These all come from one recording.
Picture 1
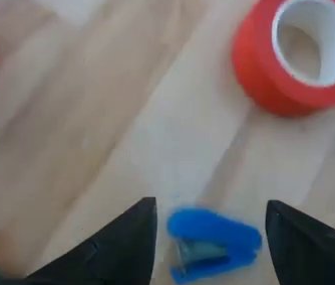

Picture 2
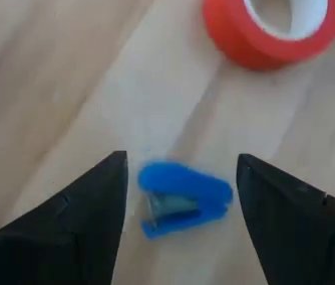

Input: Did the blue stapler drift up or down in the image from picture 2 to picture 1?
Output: Down
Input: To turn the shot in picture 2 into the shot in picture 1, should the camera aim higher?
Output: Yes
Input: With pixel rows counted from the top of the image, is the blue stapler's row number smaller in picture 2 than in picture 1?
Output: Yes
